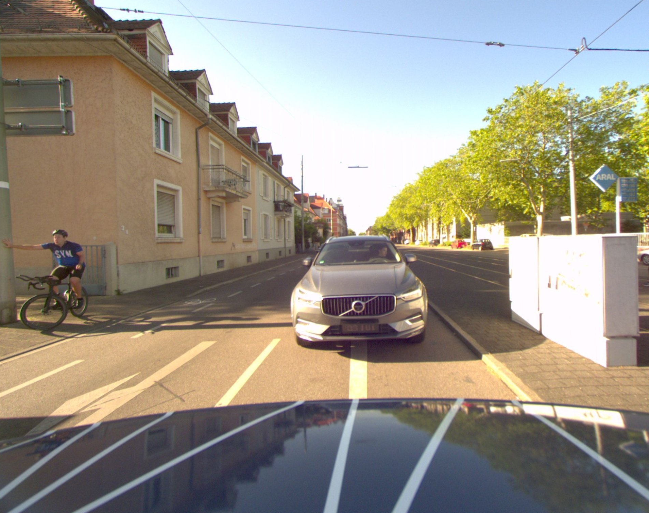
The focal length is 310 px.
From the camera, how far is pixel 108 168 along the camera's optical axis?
387 inches

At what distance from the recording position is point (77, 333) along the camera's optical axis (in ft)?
22.2

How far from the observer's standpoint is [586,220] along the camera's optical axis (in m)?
39.5

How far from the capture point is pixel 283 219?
97.8ft

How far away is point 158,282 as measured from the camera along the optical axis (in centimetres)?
1184

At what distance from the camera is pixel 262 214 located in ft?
77.8

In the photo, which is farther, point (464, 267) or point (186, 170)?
point (464, 267)

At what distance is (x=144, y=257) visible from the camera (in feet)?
36.8

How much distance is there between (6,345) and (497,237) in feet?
160

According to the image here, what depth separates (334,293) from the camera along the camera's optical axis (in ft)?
13.5

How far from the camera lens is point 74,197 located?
1000 centimetres

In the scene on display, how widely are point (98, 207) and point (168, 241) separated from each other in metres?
2.72

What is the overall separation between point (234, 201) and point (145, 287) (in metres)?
7.47

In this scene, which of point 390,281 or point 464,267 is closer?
point 390,281

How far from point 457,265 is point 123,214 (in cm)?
1502

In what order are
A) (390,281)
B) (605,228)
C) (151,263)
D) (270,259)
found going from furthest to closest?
1. (605,228)
2. (270,259)
3. (151,263)
4. (390,281)

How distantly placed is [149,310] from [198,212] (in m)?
6.61

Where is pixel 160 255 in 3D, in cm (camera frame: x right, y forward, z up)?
(-590, 1204, 5)

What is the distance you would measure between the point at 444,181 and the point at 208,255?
34.3m

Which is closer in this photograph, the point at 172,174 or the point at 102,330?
the point at 102,330

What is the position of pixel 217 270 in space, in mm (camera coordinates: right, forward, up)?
(-5315, 16436, -701)

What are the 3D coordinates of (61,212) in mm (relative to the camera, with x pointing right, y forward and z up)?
(-7769, 10098, 1331)

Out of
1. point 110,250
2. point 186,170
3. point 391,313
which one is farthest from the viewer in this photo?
point 186,170
